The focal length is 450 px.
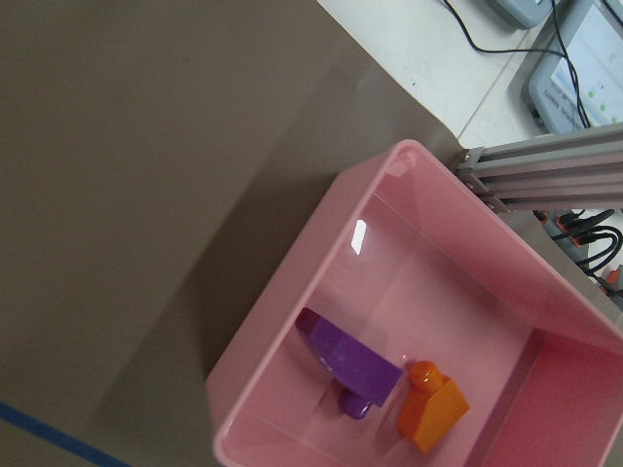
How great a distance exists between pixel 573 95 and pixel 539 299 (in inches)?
13.44

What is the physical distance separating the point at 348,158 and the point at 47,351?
0.923ft

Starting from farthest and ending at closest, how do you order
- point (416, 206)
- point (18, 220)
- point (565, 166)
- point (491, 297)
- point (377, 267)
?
1. point (491, 297)
2. point (377, 267)
3. point (416, 206)
4. point (565, 166)
5. point (18, 220)

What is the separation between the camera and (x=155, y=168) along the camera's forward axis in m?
0.34

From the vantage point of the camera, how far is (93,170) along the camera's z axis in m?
0.33

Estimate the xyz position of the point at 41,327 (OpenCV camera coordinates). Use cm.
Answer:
(-19.2, 6.5, 32.0)

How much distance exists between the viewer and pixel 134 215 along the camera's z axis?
0.34 metres

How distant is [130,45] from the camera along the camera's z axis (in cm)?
33.6

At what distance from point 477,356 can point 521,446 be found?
9.7cm

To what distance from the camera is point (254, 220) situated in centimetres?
37.4

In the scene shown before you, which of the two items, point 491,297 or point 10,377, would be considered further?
point 491,297

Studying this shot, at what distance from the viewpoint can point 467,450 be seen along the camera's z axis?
46.4 cm

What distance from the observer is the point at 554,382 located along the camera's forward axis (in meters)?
0.47

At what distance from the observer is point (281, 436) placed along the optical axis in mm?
380

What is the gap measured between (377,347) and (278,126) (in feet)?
0.71

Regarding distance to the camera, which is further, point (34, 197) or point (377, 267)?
point (377, 267)

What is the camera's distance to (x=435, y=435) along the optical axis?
1.342 feet

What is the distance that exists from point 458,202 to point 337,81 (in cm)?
15.1

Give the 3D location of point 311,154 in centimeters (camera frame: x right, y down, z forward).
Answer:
(0.0, -7.1, 39.1)

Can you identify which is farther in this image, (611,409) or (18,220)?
(611,409)

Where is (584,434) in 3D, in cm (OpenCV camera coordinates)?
(25.0, 18.2, 41.3)

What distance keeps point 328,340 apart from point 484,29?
18.43 inches

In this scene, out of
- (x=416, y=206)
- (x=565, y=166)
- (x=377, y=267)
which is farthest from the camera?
(x=377, y=267)
